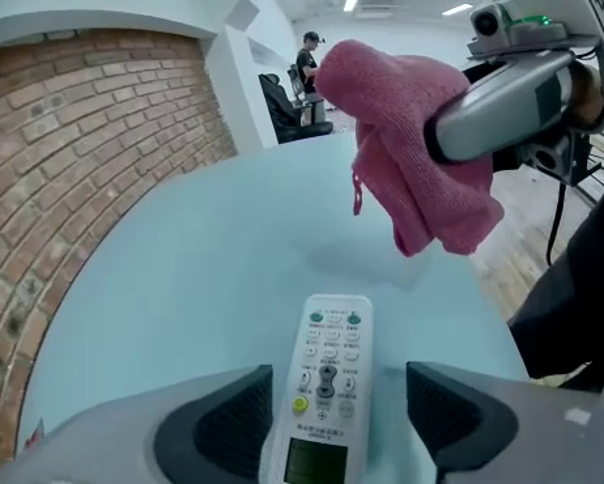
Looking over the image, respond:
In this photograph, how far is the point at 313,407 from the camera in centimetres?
8.0

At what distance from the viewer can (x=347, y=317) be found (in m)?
0.114

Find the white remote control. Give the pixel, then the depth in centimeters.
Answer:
(324, 404), 7.9 centimeters

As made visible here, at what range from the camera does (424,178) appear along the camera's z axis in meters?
0.094

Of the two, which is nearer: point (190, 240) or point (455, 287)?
point (455, 287)

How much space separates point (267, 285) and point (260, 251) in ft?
0.160

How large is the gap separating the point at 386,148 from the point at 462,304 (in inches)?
4.66

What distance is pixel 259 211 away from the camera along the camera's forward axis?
27.8 centimetres

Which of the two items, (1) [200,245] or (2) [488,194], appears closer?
(2) [488,194]

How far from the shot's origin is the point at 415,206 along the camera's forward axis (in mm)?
102

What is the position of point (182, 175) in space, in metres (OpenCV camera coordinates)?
(-0.419, -0.235, 0.651)

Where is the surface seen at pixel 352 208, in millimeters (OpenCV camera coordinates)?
(58, -40, 226)

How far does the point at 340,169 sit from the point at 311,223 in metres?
0.148

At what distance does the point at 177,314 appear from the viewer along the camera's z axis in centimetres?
17.7

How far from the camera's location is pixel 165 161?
2.514ft

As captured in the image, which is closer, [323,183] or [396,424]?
[396,424]

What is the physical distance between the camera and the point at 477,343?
0.085 m

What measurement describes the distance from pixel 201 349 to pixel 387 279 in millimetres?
161
